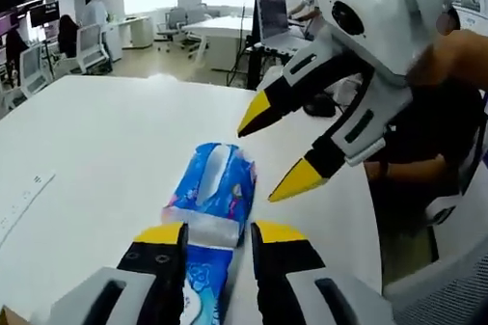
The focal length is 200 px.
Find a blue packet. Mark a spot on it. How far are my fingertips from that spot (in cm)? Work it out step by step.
Where the fingertips would meet: pixel (216, 212), depth ≈ 12.4 cm
Blue packet: pixel (217, 216), depth ≈ 21.0 cm
Forward = object depth - fingertip depth = 21.0 - 12.4 = 8.6 cm
Right of the fingertips ≈ -0.1 cm
Down from the fingertips ≈ 4.0 cm
Straight-line distance = √(forward² + right² + down²) = √(8.6² + (-0.1)² + 4.0²) = 9.5 cm
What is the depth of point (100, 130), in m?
0.411
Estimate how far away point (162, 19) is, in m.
4.232
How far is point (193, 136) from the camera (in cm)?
39.8
